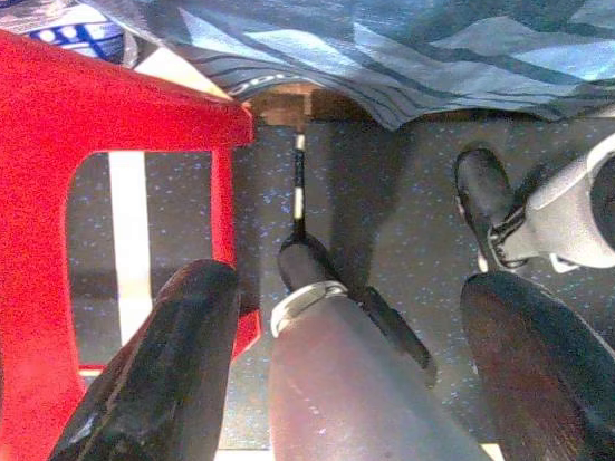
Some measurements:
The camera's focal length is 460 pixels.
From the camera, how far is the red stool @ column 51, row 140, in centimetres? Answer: About 24.4 cm.
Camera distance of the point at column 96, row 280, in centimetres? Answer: About 65.6 cm.
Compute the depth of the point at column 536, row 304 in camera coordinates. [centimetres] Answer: About 7.7 cm.
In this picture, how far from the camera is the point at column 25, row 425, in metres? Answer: About 0.237 m.
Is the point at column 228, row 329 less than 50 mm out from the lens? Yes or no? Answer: No.
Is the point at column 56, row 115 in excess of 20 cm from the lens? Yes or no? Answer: Yes.
